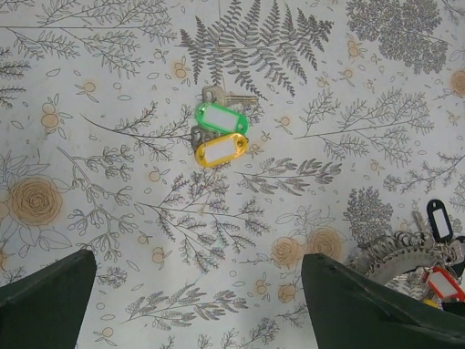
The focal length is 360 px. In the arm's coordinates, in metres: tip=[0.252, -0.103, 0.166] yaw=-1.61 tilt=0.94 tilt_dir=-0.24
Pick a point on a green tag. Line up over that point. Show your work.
Green tag: at (216, 118)
Spot straight below the gripper: (149, 244)
Offset right in the image ≈ 0.057 m
Offset up in the image ≈ 0.110 m
Image right, in the arm's axes = (cos(yaw), sin(yaw)) = (cos(-1.61), sin(-1.61)) = (-0.039, -0.999)
Image up, in the arm's axes = (-sin(yaw), cos(yaw)) = (0.999, -0.039)
Move = offset right × image right + offset up × image up = 0.057 × (-0.039, -0.999) + 0.110 × (0.999, -0.039) = (0.108, -0.061) m
Target = tip + move = (0.252, -0.103) + (0.108, -0.061) = (0.360, -0.164) m
Distance to move = √(0.108² + (-0.061)²) = 0.124 m
Already lined up (within 0.02 m)? 0.124 ≥ 0.02, so no
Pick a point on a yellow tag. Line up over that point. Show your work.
Yellow tag: at (228, 147)
Spot straight below the gripper: (149, 244)
Offset right in the image ≈ 0.067 m
Offset up in the image ≈ 0.086 m
Image right, in the arm's axes = (cos(yaw), sin(yaw)) = (cos(-1.61), sin(-1.61)) = (-0.039, -0.999)
Image up, in the arm's axes = (-sin(yaw), cos(yaw)) = (0.999, -0.039)
Move = offset right × image right + offset up × image up = 0.067 × (-0.039, -0.999) + 0.086 × (0.999, -0.039) = (0.083, -0.070) m
Target = tip + move = (0.252, -0.103) + (0.083, -0.070) = (0.335, -0.173) m
Distance to move = √(0.083² + (-0.070)²) = 0.109 m
Already lined up (within 0.02 m)? 0.109 ≥ 0.02, so no
